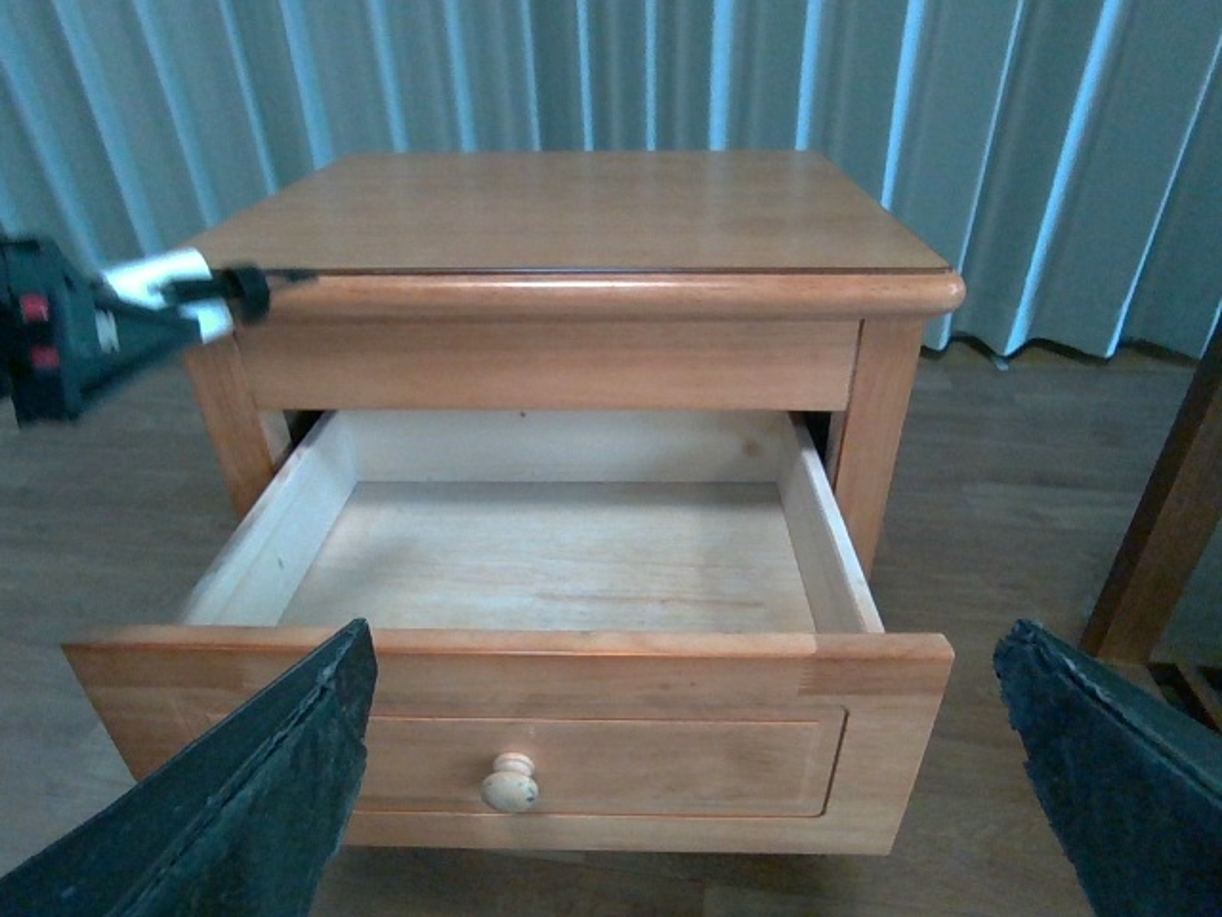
For the wooden furniture leg seen at 863,447, the stationary target, which direction must the round knob seen at 506,791 be moved horizontally in the image?
Answer:
right
The drawer seen at 613,597 is staying where it is; to get the round knob seen at 506,791 there, must it go farther from the camera or closer to it?
Answer:
farther
Based on the image, is the round knob seen at 506,791 less than 0.012m across? Yes or no?
Answer:
No
Where is the wooden furniture leg seen at 863,447 relative to the drawer seen at 613,597 in the image, left or right?
Answer:
right
Is the round knob seen at 506,791 closer to the camera or farther from it than the wooden furniture leg seen at 863,447?
Answer:
closer
Considering only the image's vertical axis, to reach the drawer seen at 613,597, which way does the round knob seen at 506,791 need to move?
Answer:
up
If the robot picked up the wooden furniture leg seen at 863,447, which way would it have to carry it in the image to reach the round knob seen at 506,791, down or up?
Answer:
down
